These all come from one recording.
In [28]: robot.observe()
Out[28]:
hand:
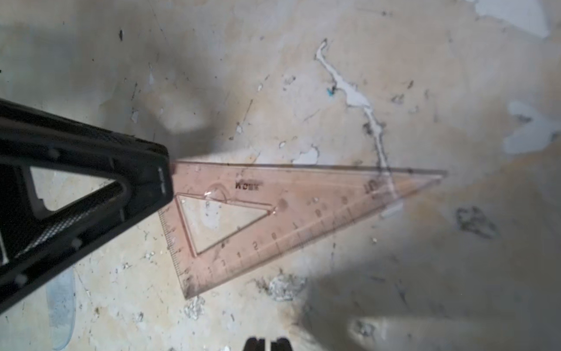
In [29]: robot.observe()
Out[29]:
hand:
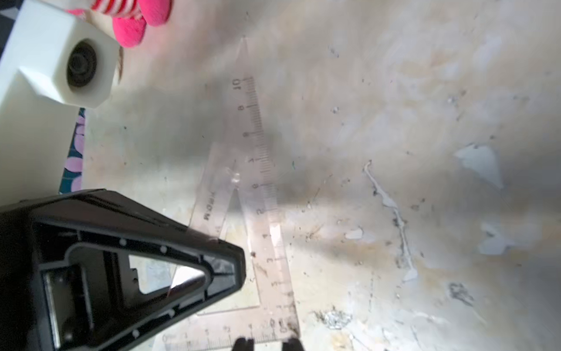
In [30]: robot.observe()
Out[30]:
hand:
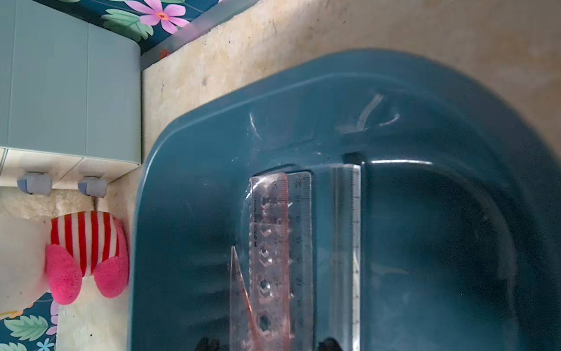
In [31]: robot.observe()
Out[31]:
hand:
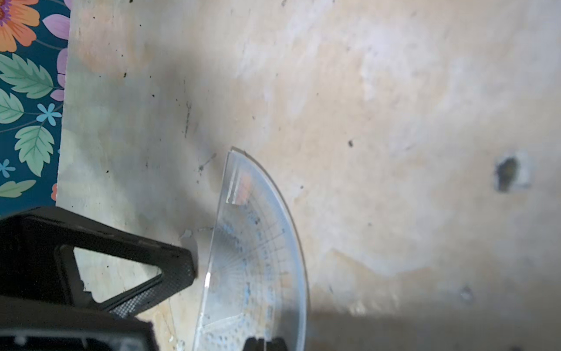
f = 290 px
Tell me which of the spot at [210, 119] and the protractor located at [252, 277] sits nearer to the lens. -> The protractor located at [252, 277].
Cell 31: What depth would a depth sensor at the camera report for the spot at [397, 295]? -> 72 millimeters.
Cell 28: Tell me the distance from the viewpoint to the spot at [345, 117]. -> 97 millimeters.
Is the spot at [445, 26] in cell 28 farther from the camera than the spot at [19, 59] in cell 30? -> No.
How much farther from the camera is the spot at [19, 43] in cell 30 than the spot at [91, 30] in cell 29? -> 144 millimeters.
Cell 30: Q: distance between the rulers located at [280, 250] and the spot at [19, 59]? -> 279 millimeters.
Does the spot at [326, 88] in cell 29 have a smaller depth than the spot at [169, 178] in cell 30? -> No.
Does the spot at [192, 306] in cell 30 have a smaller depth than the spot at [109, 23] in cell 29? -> Yes.
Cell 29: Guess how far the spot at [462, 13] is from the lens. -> 130 millimeters.
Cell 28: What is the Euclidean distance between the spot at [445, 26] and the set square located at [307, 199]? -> 61 millimeters.
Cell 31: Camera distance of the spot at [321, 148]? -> 88 millimeters.
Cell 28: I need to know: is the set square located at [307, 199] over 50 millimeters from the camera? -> Yes.
